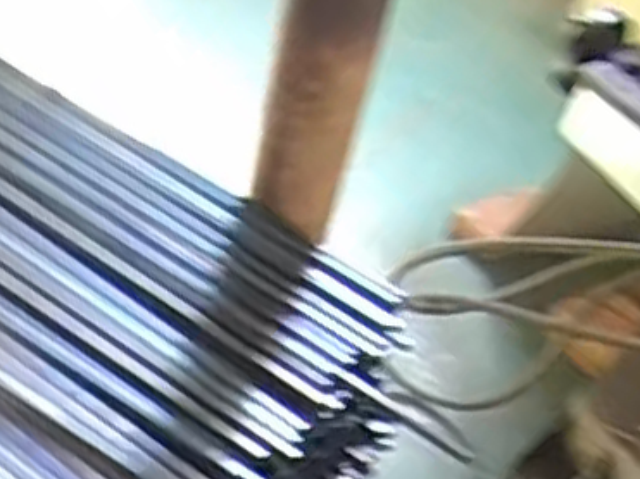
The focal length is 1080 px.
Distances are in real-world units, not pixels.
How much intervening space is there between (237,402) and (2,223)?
0.854 feet

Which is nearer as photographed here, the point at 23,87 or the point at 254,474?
the point at 254,474

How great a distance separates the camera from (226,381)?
2.705ft

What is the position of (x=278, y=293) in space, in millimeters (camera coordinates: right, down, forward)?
(-34, 45, 896)

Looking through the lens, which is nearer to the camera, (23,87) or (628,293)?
(23,87)

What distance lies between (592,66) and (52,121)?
0.89 meters

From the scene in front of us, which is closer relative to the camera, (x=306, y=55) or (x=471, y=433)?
(x=306, y=55)

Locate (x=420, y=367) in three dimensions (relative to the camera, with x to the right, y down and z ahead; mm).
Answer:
(170, 219, 1864)

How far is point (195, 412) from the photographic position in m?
0.80

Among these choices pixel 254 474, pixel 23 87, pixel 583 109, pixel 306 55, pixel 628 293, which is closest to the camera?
pixel 254 474

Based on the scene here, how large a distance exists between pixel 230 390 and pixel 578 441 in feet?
3.33

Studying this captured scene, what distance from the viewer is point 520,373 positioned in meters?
1.83

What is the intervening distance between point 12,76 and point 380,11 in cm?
41.0

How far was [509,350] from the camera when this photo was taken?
1.81 metres

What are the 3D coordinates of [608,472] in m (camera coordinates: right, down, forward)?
(0.432, 0.350, 1.654)

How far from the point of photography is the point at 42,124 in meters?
0.99

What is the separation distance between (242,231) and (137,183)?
105mm

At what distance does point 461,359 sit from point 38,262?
108.7cm

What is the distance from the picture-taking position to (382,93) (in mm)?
2447

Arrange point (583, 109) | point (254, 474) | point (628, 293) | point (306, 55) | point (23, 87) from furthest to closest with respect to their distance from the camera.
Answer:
point (628, 293) > point (583, 109) > point (23, 87) > point (306, 55) > point (254, 474)

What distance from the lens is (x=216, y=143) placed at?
1.95 meters

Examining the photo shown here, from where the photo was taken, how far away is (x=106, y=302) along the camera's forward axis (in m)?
0.85

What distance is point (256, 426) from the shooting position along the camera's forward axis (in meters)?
0.80
